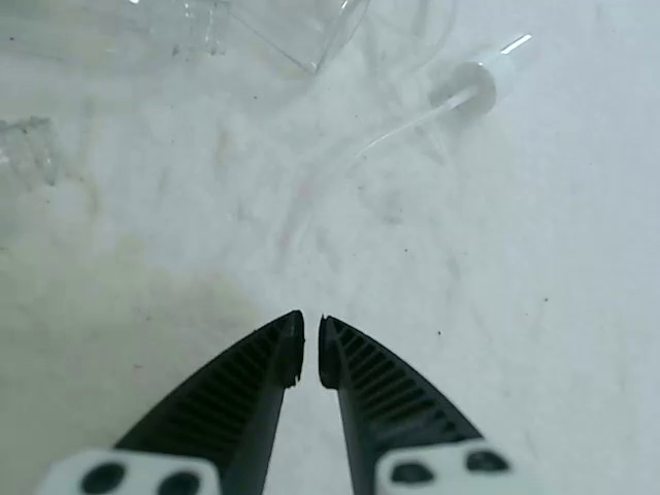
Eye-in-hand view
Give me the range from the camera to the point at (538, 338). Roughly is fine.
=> 7in
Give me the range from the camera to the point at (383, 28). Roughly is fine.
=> 8in
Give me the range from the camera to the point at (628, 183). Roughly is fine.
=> 9in
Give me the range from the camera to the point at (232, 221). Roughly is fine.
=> 6in
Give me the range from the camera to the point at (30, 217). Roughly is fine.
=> 6in
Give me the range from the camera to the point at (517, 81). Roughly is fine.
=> 8in
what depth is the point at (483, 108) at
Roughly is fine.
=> 8in
